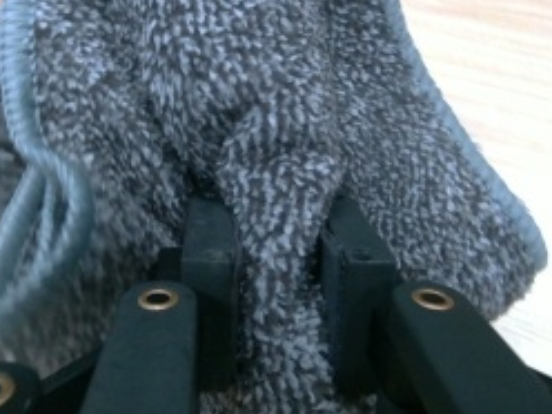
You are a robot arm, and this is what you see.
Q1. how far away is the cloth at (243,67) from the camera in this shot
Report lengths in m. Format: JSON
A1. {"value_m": 0.090}

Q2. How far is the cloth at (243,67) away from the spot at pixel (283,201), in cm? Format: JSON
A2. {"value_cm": 2.6}

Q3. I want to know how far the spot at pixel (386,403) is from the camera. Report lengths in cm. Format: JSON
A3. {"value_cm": 7.7}

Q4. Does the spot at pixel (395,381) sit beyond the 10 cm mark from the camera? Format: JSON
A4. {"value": false}

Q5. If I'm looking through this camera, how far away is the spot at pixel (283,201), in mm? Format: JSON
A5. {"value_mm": 87}

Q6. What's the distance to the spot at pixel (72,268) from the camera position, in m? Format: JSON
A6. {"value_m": 0.085}

